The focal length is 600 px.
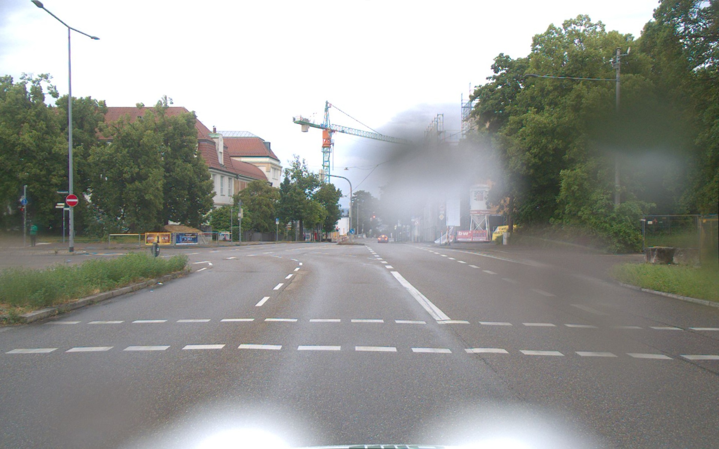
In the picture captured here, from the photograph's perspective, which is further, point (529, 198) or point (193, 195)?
point (193, 195)

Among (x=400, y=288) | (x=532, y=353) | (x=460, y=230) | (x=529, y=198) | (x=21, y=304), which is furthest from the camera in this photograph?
(x=460, y=230)

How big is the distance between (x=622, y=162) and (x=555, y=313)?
93.9 ft

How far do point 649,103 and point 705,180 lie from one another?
17.8 metres

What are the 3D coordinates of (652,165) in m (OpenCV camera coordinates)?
(19.27, -3.57, 40.56)

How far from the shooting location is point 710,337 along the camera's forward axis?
8957 mm

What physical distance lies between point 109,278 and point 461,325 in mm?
8805

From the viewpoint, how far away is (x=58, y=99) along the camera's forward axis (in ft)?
171

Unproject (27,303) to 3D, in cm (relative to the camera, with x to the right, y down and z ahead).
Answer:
(-588, 137, 1051)

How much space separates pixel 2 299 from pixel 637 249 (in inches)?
1245

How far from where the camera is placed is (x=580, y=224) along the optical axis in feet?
114

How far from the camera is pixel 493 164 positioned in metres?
46.1

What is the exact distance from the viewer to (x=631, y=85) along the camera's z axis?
37665 millimetres

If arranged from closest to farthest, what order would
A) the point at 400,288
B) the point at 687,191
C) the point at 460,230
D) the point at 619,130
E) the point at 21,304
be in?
the point at 21,304 → the point at 400,288 → the point at 687,191 → the point at 619,130 → the point at 460,230

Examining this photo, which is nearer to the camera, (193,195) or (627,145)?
(627,145)

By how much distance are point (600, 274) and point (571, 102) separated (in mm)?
19169

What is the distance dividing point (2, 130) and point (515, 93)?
3971 cm

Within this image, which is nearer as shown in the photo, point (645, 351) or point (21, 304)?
point (645, 351)

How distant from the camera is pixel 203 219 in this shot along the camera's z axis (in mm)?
64033

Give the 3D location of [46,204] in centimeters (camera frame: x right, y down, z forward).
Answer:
(-2579, -129, 4885)

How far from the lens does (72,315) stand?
423 inches

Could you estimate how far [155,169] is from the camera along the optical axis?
52.8m

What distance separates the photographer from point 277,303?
1175 centimetres
